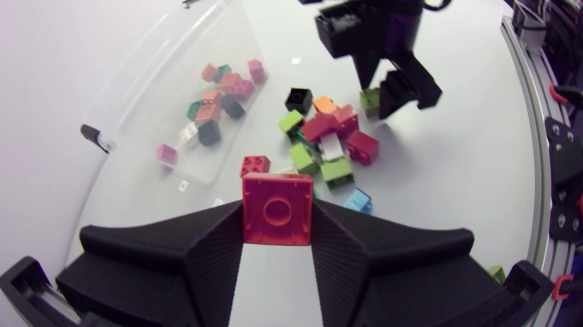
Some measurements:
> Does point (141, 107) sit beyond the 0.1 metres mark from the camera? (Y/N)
Y.
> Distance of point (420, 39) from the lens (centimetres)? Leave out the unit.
31.2
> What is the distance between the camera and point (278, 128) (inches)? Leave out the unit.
12.8
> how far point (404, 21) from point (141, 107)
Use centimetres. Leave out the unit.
24.9
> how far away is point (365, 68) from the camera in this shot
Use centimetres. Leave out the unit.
25.1
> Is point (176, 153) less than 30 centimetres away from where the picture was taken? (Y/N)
Y.
